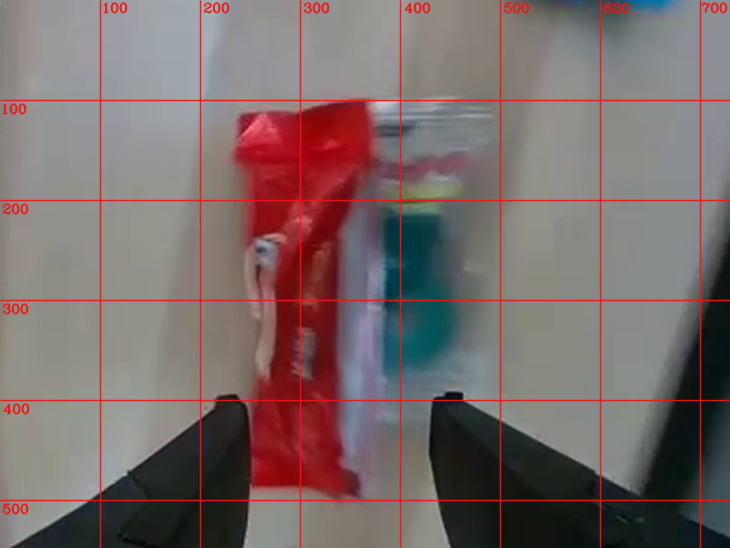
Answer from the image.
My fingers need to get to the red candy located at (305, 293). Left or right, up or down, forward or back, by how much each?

left by 6mm / up by 15mm / forward by 27mm

